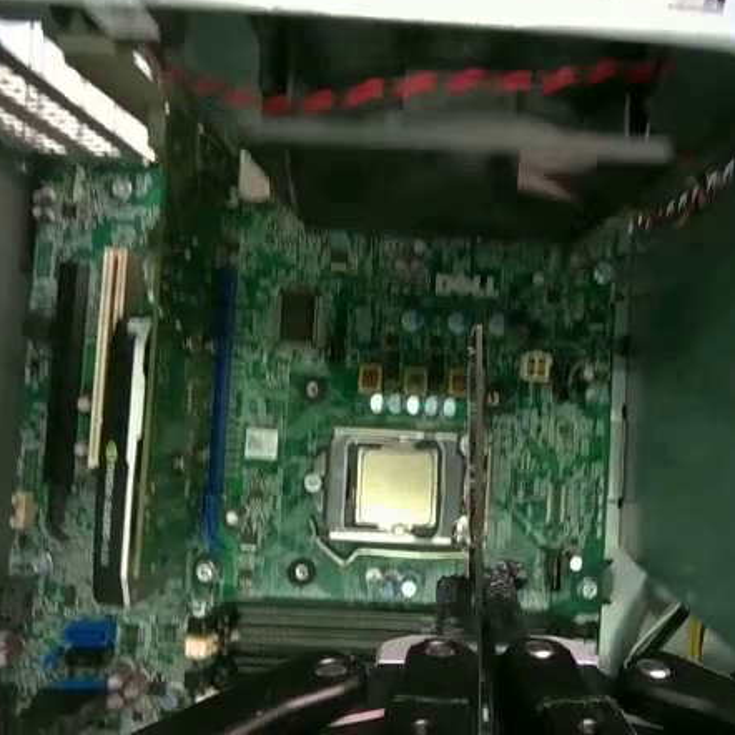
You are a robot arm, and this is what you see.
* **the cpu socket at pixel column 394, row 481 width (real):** 6 centimetres
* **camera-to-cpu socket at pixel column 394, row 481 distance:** 27 centimetres
